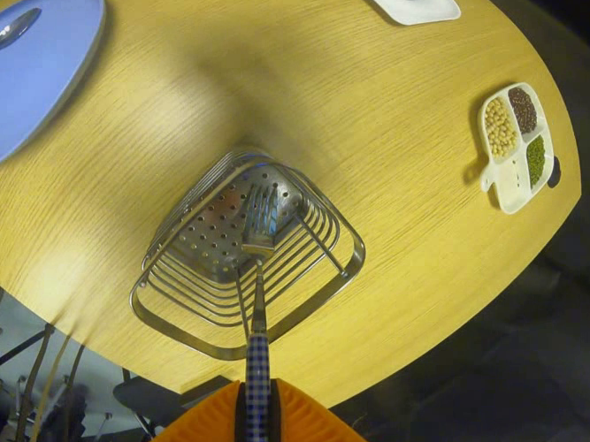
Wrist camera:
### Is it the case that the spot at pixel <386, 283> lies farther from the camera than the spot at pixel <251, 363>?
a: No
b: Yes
b: Yes

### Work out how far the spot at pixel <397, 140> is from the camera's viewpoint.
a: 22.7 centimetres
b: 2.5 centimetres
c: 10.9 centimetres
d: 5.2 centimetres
a: 22.7 centimetres

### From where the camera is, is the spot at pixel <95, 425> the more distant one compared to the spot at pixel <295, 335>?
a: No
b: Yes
b: Yes

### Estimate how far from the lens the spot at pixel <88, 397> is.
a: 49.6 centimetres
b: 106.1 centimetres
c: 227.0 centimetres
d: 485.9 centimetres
b: 106.1 centimetres

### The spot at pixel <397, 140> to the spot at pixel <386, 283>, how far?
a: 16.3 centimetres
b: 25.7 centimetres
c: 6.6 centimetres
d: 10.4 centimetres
a: 16.3 centimetres

